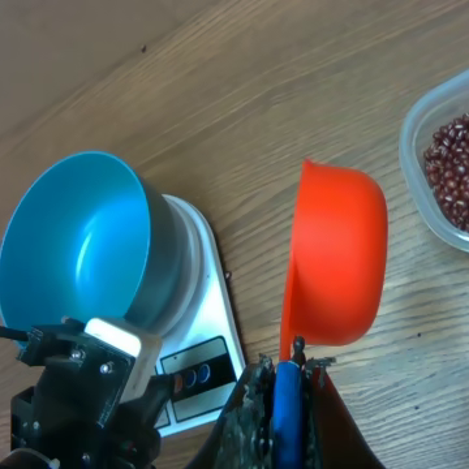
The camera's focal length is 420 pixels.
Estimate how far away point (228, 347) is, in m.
0.351
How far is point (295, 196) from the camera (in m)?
0.384
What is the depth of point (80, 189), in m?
0.380
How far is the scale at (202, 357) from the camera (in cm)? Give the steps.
Physical span ≈ 18.8 cm
Opposite edges: (195, 208), (200, 424)
Span in pixels = √((200 − 195)² + (424 − 208)²) = 216 px
Distance from the camera = focal length × physical span / span in pixels = 420 × 18.8 / 216 = 36.6 cm
